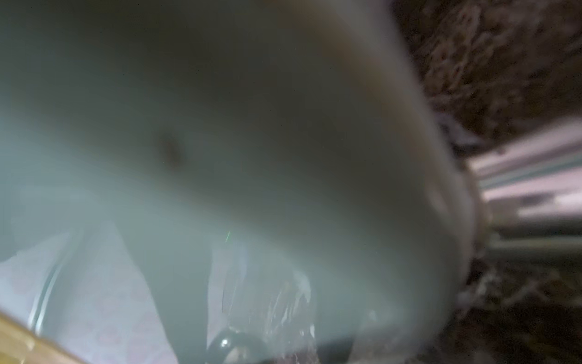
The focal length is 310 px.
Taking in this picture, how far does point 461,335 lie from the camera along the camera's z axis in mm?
89

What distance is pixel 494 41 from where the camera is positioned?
0.095 m

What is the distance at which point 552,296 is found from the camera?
7.0 centimetres

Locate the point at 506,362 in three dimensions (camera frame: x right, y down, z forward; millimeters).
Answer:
(51, 41, 76)

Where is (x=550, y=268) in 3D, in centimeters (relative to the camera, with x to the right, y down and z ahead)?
(5.5, 1.8, 7.2)

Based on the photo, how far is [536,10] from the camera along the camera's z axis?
8.5 centimetres

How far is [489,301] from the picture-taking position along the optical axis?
8.3 cm

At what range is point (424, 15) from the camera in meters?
0.125

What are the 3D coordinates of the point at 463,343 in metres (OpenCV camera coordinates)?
(0.048, 0.042, 0.088)

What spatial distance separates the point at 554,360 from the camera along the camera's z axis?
6.8 centimetres

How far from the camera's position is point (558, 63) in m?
0.078

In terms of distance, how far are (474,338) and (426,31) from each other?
9.5 cm

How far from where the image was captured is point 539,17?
0.084 meters
